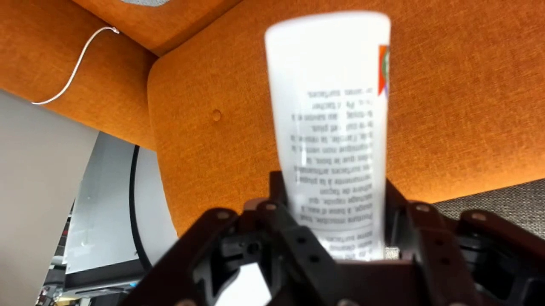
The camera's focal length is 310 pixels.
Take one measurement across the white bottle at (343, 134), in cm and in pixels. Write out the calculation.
Real size ≈ 4.6 cm
Endpoints: (275, 133), (386, 136)
Size in pixels = √((386 − 275)² + (136 − 133)²) = 111 px
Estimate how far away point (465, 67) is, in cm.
43.9
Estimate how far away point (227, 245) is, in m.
0.111
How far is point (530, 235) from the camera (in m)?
0.107
